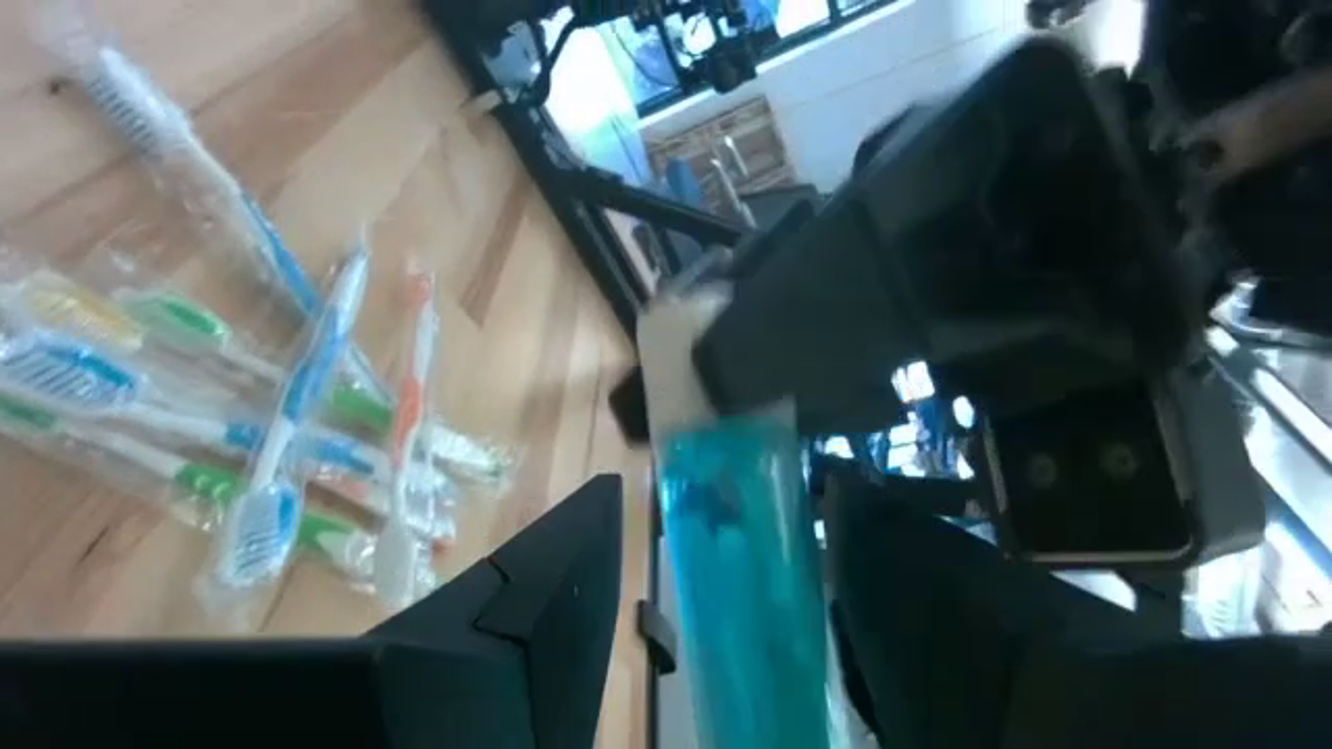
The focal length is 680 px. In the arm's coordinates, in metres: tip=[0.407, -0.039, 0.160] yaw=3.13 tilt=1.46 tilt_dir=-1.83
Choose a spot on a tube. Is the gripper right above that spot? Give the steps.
Tube: pixel (733, 562)
Where the gripper would land: (23, 730)
Offset right in the picture ≈ 0.000 m
Offset up in the picture ≈ -0.013 m (as if seen from straight overhead; perspective puts the point's pixel above the landing spot)
Picture right, in the arm's axes = (cos(yaw), sin(yaw)) = (cos(3.13), sin(3.13)) = (-1.000, 0.012)
Picture up, in the arm's axes = (-sin(yaw), cos(yaw)) = (-0.012, -1.000)
Move = offset right × picture right + offset up × picture up = 0.000 × (-1.000, 0.012) + (-0.013) × (-0.012, -1.000) = (0.000, 0.013) m
Goal = tip + move = (0.407, -0.039) + (0.000, 0.013) = (0.407, -0.026) m
Length of the move = √(0.000² + 0.013²) = 0.013 m
Lined up (within 0.02 m)? 0.013 < 0.02, so yes
